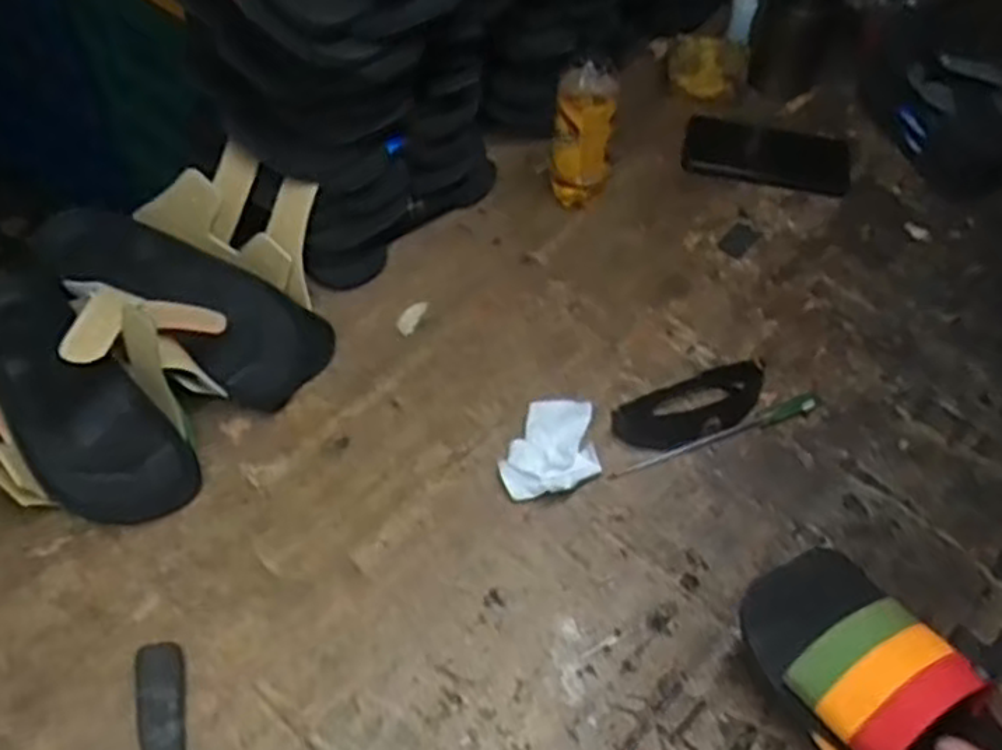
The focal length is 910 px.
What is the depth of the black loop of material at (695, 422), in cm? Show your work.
Edge pixels: (612, 434), (764, 374)
Actual size ≈ 13.8 cm
Size in the image = √((764 − 612)² + (434 − 374)²) = 163 px
Distance from the camera = focal length × actual size / size in the image = 910 × 13.8 / 163 = 77.0 cm
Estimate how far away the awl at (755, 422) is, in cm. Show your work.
Edge pixels: (612, 474), (819, 403)
Actual size ≈ 18.3 cm
Size in the image = √((819 − 612)² + (474 − 403)²) = 219 px
Distance from the camera = focal length × actual size / size in the image = 910 × 18.3 / 219 = 76.0 cm
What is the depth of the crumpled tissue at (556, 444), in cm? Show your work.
Edge pixels: (497, 467), (602, 467)
Actual size ≈ 8.6 cm
Size in the image = 602 − 497 = 105 px
Distance from the camera = focal length × actual size / size in the image = 910 × 8.6 / 105 = 74.5 cm
